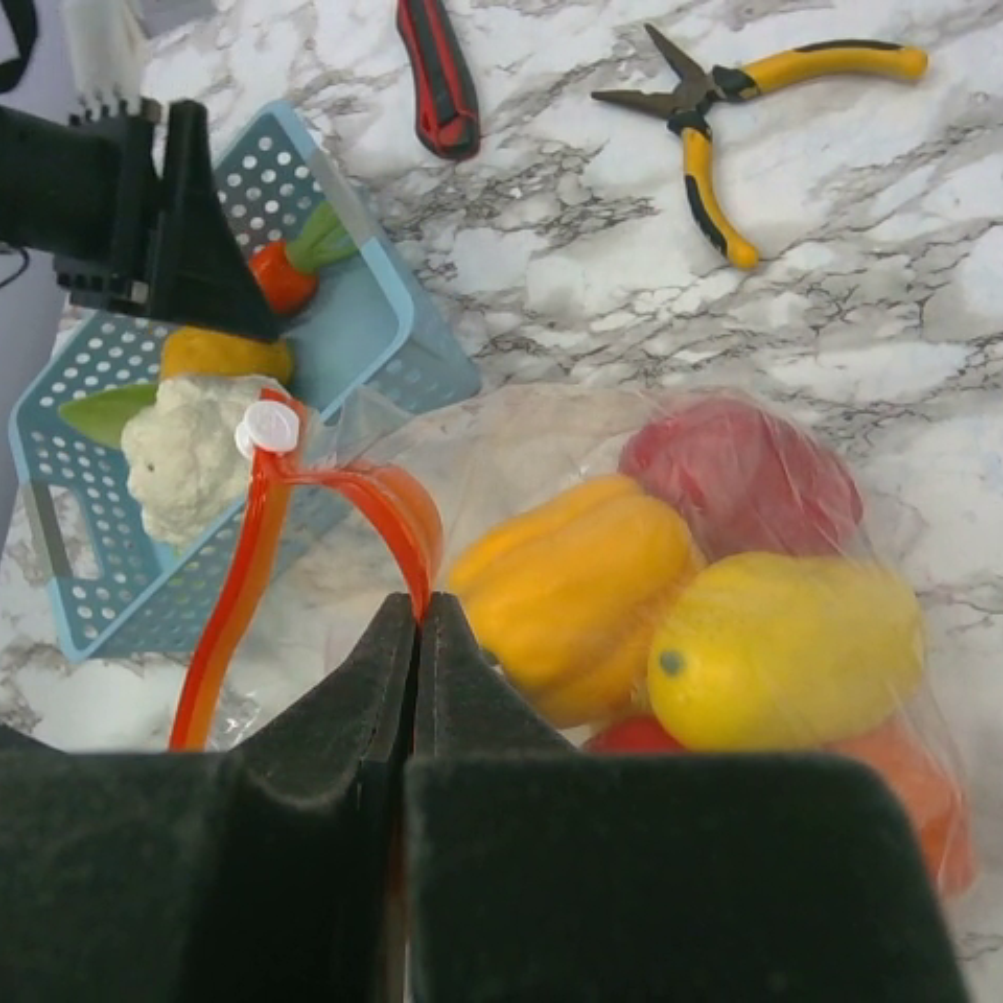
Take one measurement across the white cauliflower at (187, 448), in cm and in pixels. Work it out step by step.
Actual size: about 10.0 cm
Opposite edges: (161, 539), (209, 376)
Size in the image = sqrt((209 - 161)^2 + (539 - 376)^2) = 170 px
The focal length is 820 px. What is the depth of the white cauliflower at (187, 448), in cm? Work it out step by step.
Depth = focal length * actual size / size in the image = 820 * 10.0 / 170 = 48.2 cm
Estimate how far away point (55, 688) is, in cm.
62.0
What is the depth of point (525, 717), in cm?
9.2
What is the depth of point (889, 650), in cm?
23.8
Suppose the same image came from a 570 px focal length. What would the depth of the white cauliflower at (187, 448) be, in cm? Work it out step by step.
Depth = focal length * actual size / size in the image = 570 * 10.0 / 170 = 33.5 cm
